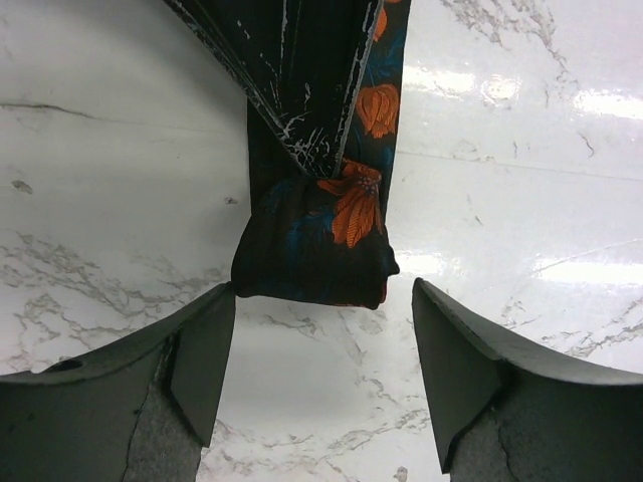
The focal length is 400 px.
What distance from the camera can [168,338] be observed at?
0.093 meters

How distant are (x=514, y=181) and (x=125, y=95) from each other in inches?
6.59

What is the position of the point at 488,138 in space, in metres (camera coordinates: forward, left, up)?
(0.172, -0.071, 0.046)

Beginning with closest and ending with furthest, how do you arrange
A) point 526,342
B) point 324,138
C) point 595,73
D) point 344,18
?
1. point 526,342
2. point 344,18
3. point 324,138
4. point 595,73

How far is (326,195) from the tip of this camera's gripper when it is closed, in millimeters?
37

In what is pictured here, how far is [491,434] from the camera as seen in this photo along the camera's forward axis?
7.8cm

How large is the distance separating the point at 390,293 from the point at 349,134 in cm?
7.7

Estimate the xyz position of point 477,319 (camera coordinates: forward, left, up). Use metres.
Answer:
(0.104, -0.040, -0.020)

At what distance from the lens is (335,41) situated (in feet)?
0.375

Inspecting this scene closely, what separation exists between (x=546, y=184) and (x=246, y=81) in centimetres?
14.1

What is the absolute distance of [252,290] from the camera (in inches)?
5.32

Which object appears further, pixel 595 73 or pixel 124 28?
pixel 595 73

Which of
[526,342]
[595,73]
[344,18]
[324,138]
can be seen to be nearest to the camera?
[526,342]

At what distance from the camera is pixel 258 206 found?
14.2 cm

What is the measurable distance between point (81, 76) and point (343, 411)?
0.601 ft

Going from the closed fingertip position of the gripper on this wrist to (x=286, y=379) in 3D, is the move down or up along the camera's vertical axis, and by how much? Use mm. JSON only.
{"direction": "down", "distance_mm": 46}

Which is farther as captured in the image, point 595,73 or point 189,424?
point 595,73

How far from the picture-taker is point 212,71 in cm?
15.1

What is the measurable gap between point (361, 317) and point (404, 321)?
2.1 cm

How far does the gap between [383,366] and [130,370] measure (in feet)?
0.460

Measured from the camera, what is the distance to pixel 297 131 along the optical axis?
13.3cm

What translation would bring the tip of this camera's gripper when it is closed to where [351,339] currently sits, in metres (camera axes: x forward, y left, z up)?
(0.037, -0.013, -0.027)

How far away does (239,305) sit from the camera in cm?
17.5

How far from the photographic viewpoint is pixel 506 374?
0.237 feet

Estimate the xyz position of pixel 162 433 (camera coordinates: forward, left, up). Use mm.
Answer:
(85, 36, -41)

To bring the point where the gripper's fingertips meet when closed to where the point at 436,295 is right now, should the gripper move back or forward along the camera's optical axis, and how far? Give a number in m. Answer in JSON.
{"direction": "back", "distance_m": 0.023}

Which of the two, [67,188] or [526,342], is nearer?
[526,342]
